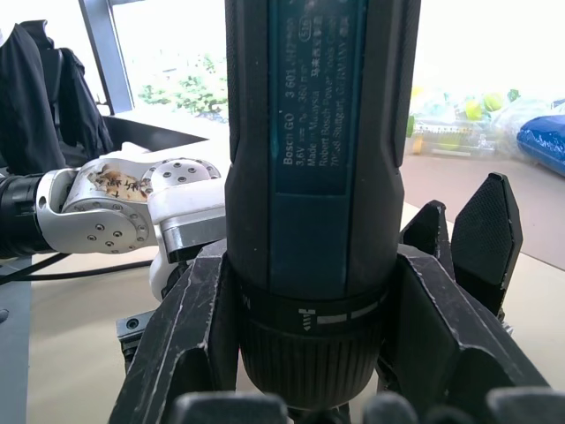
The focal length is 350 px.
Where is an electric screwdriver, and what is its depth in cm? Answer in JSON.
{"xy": [320, 70], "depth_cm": 5.7}
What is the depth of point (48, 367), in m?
0.23
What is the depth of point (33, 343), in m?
0.25
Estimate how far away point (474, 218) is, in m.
0.17
